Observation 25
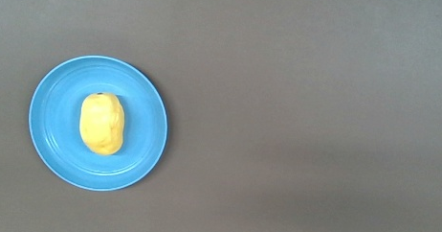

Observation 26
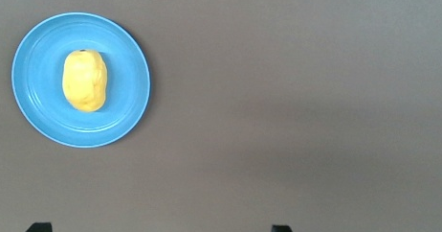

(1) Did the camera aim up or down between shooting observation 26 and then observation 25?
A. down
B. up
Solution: B
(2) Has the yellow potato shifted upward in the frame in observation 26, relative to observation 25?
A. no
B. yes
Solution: B
